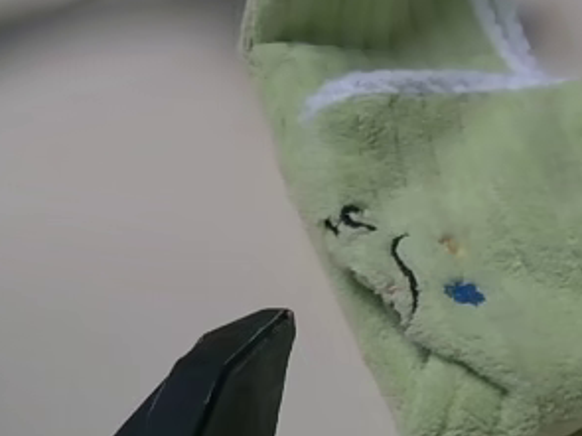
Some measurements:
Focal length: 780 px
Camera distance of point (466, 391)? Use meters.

Roughly 0.199 m from the viewpoint.

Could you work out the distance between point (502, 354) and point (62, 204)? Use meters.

Somewhere around 0.173 m.

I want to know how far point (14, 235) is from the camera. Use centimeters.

It's roughly 28.5 cm from the lens.

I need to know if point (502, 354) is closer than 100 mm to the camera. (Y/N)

N

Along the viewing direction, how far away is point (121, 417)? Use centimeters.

Its depth is about 21.5 cm.

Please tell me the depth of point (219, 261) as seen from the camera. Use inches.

Around 10.3 in.

